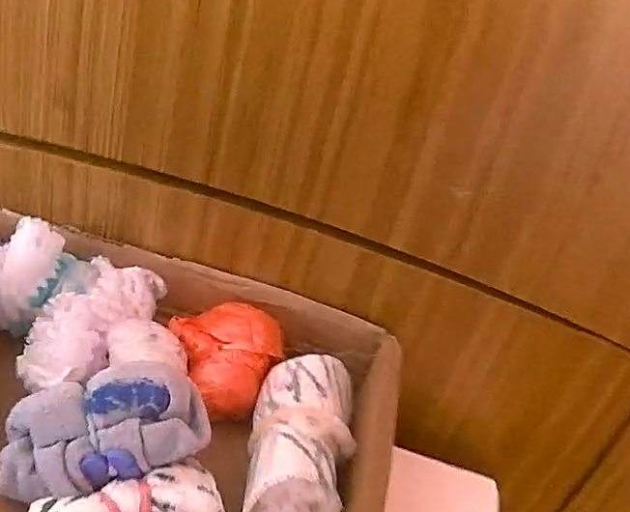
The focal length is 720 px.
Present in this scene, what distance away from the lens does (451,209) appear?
28.4 cm

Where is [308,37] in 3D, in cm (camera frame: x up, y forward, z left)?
(8.2, 26.2, -0.1)

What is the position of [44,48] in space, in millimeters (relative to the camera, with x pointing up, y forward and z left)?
(92, 281, 108)

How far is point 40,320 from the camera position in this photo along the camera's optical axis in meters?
0.28

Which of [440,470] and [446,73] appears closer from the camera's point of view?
[446,73]

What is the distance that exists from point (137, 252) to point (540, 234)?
0.575 ft

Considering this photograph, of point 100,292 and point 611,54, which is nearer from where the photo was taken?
point 611,54

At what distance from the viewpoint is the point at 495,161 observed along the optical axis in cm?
27.0

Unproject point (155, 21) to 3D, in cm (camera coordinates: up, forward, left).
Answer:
(9.4, 26.8, 5.8)

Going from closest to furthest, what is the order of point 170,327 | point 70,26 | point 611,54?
point 611,54
point 70,26
point 170,327

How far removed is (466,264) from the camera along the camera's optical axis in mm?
294

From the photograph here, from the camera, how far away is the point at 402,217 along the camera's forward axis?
29.0cm

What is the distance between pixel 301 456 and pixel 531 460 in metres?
0.15

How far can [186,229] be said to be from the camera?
0.32m

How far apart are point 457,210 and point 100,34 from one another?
157 mm

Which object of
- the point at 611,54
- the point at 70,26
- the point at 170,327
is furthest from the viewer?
the point at 170,327

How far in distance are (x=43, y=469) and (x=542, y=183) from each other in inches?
8.39

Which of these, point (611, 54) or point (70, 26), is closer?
point (611, 54)

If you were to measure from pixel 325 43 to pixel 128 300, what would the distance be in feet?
0.45

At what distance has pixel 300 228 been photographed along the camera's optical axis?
304 mm

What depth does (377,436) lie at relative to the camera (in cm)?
25.7

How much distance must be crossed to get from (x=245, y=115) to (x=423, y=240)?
8.6 cm

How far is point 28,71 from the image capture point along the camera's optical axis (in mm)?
288
